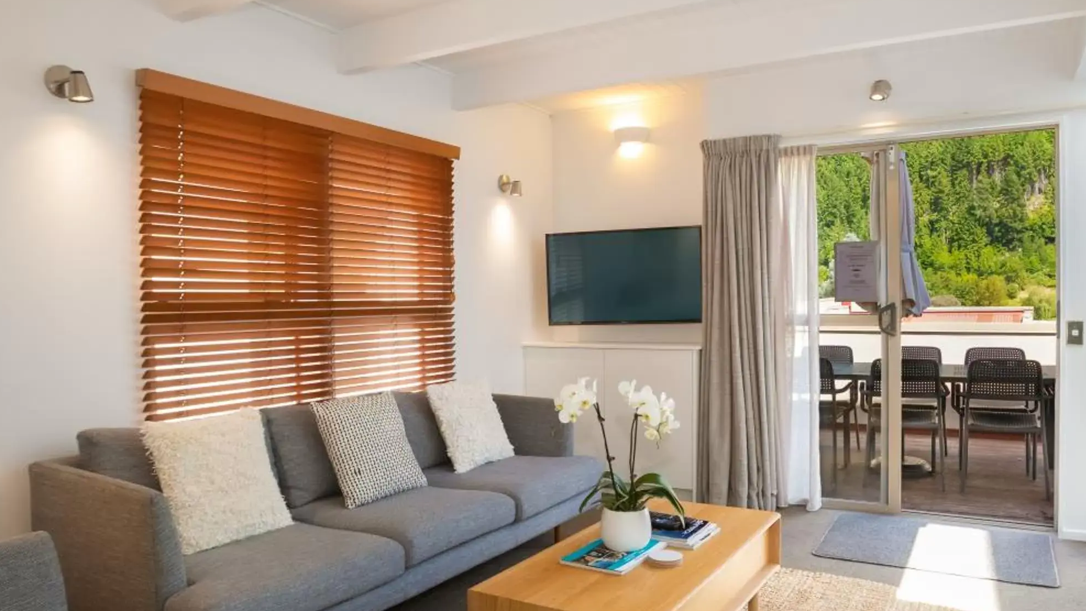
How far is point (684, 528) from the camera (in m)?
2.883
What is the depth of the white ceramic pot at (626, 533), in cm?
266.2
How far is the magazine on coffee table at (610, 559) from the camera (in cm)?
261.7
